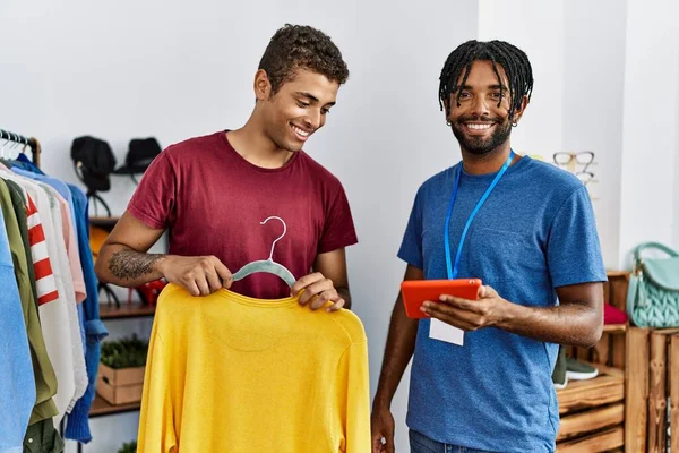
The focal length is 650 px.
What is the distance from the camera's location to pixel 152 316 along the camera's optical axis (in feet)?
11.2

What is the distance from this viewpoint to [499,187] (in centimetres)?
159

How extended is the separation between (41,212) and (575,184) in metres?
1.55

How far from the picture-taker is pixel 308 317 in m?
1.46

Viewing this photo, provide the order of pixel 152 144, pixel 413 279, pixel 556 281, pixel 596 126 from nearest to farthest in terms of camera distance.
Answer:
pixel 556 281
pixel 413 279
pixel 596 126
pixel 152 144

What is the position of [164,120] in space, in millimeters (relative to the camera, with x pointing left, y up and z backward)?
(976, 590, -3605)

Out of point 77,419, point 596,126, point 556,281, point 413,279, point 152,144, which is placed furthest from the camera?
point 152,144

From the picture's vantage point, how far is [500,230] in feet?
5.07

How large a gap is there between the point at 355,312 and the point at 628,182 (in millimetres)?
1302

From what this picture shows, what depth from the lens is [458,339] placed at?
1503 mm

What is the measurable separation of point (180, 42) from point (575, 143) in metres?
2.18

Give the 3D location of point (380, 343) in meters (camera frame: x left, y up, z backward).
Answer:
(-0.16, -0.46, -2.54)

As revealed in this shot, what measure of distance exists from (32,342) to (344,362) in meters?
0.82

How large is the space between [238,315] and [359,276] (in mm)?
1205

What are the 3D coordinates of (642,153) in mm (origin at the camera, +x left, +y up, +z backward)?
(-1319, 318, -2814)

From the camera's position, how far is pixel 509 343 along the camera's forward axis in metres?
1.54

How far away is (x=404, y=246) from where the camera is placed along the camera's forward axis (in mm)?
1851

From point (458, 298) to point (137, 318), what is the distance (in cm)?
272

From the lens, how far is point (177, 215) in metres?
1.64

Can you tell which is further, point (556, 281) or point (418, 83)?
point (418, 83)

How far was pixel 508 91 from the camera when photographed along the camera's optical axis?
5.24 feet

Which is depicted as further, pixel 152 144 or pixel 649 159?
pixel 152 144

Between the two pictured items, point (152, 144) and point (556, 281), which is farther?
point (152, 144)
